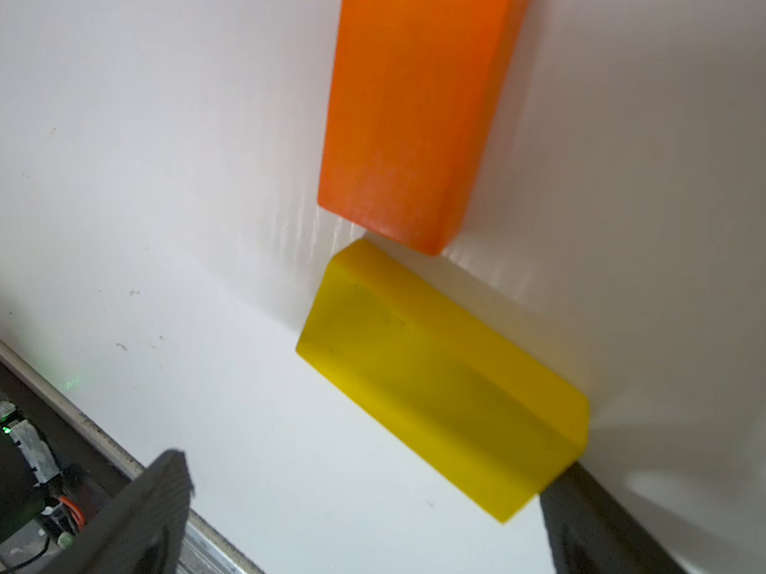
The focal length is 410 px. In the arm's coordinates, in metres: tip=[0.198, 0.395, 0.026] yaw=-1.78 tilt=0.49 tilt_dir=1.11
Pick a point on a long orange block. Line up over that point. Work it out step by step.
Long orange block: at (421, 63)
Going straight down, the gripper lands at: (390, 427)
Error right in the picture ≈ 0.008 m
Error up in the picture ≈ 0.084 m
Picture right, in the arm's axes = (cos(yaw), sin(yaw)) = (cos(-1.78), sin(-1.78)) = (-0.208, -0.978)
Picture up, in the arm's axes = (-sin(yaw), cos(yaw)) = (0.978, -0.208)
Move = error right · picture right + error up · picture up = 0.008 · (-0.208, -0.978) + 0.084 · (0.978, -0.208) = (0.080, -0.025) m
Target = tip + move = (0.198, 0.395) + (0.080, -0.025) = (0.278, 0.370) m
Distance to move = √(0.080² + (-0.025)²) = 0.084 m
Already lined up (within 0.02 m)? 0.084 ≥ 0.02, so no
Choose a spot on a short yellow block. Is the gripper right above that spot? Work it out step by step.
Short yellow block: at (441, 374)
Going straight down, the gripper lands at: (390, 427)
Error right in the picture ≈ 0.016 m
Error up in the picture ≈ 0.030 m
Picture right, in the arm's axes = (cos(yaw), sin(yaw)) = (cos(-1.78), sin(-1.78)) = (-0.208, -0.978)
Picture up, in the arm's axes = (-sin(yaw), cos(yaw)) = (0.978, -0.208)
Move = error right · picture right + error up · picture up = 0.016 · (-0.208, -0.978) + 0.030 · (0.978, -0.208) = (0.026, -0.022) m
Target = tip + move = (0.198, 0.395) + (0.026, -0.022) = (0.224, 0.373) m
Distance to move = √(0.026² + (-0.022)²) = 0.034 m
Lined up (within 0.02 m)? 0.034 ≥ 0.02, so no
